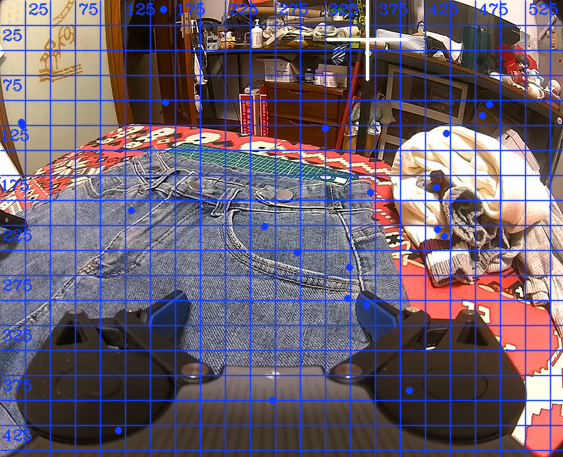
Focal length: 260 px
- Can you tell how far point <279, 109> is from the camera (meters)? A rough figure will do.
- 1.4 metres
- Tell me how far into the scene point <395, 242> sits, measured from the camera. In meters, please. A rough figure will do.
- 0.2 metres
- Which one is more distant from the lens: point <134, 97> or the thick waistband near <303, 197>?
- point <134, 97>
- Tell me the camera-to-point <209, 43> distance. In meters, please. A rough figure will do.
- 1.5 metres
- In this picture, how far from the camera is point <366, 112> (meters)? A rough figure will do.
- 1.0 metres
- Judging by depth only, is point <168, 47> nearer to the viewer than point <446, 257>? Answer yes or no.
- no
